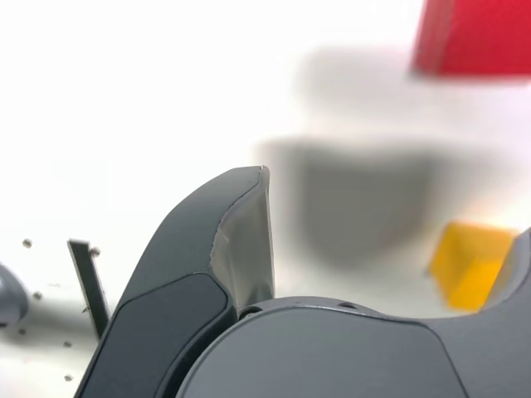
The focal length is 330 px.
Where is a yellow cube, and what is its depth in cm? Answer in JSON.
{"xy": [469, 261], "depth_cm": 18.8}
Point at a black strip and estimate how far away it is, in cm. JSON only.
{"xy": [90, 282], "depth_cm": 29.5}
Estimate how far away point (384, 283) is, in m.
0.25
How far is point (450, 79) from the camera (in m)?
0.17
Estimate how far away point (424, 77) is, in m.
0.18
